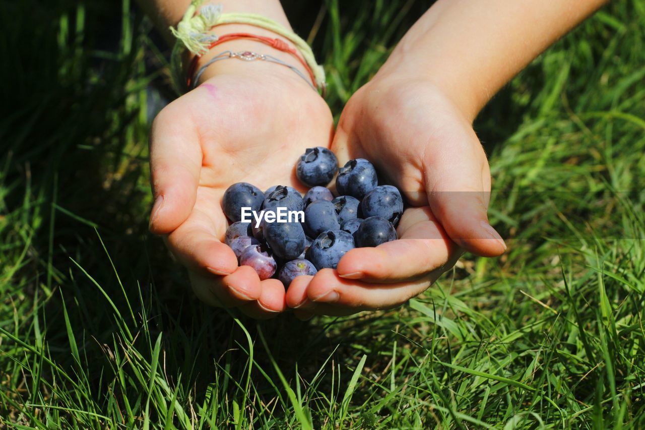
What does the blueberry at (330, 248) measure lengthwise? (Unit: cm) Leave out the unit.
1.7

